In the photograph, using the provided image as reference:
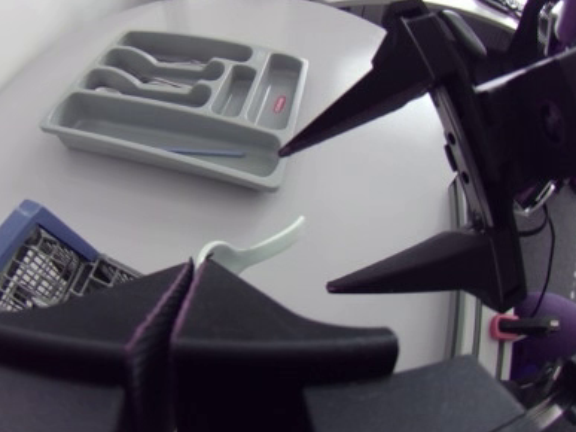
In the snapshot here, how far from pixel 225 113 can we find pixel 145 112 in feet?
0.39

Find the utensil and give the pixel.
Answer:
(255, 252)

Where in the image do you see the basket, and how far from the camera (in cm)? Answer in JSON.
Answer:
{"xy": [42, 274], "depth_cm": 21.8}

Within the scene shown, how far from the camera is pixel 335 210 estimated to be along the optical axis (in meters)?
0.43

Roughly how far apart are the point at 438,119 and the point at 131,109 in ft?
1.68

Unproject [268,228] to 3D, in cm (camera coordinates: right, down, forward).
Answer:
(-2.3, 1.5, 40.3)

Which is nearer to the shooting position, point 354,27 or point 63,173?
point 63,173

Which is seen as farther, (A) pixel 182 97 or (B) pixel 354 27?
(B) pixel 354 27

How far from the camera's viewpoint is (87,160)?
425 mm

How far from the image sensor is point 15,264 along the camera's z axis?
0.22m

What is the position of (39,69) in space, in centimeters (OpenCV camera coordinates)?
(-53.0, -31.7, 53.6)

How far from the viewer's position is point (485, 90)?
0.13 m

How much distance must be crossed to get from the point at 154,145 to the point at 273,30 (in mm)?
396

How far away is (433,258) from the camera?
0.14 m

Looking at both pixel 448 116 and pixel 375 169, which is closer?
pixel 448 116

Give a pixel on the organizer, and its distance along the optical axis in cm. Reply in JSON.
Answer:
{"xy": [96, 119], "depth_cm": 46.1}

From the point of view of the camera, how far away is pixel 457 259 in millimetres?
135

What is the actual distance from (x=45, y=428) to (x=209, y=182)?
1.354 ft

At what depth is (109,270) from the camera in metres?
0.23

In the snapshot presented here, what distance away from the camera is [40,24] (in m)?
0.55
